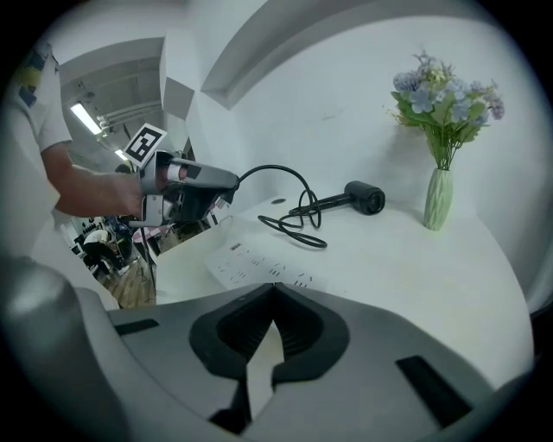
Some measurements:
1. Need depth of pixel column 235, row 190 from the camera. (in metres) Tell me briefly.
Measured from the camera, pixel column 235, row 190 is 0.207 metres away.
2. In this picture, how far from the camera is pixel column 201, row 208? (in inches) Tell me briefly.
Along the camera's viewing axis, pixel column 201, row 208 is 8.5 inches out.
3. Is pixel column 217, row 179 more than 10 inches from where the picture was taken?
no
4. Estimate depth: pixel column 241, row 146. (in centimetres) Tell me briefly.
The camera sees pixel column 241, row 146 at a depth of 75.1 centimetres.
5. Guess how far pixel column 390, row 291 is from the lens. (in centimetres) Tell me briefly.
Relative to the camera, pixel column 390, row 291 sits at a depth of 12.7 centimetres.
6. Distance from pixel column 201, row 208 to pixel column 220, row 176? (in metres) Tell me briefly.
The real-world distance between pixel column 220, row 176 and pixel column 201, row 208 is approximately 0.075 metres.
